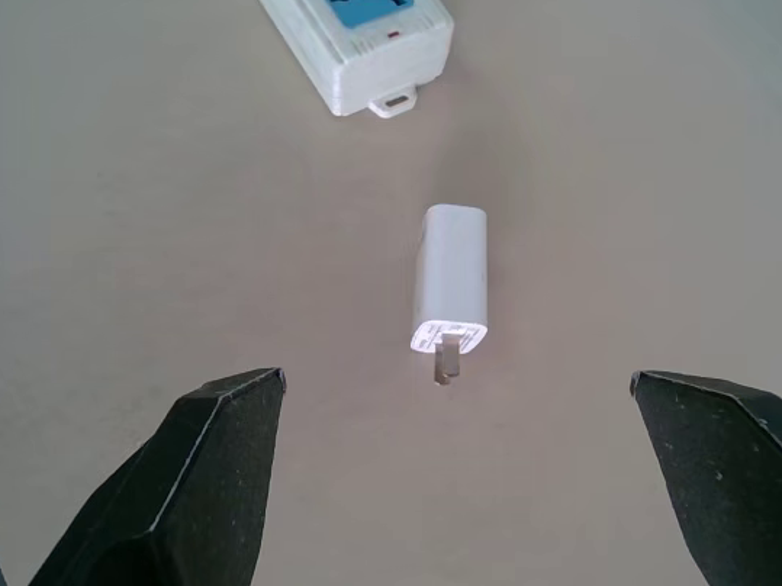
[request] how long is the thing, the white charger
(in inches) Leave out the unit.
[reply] 2.7
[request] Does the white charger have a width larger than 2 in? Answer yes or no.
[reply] no
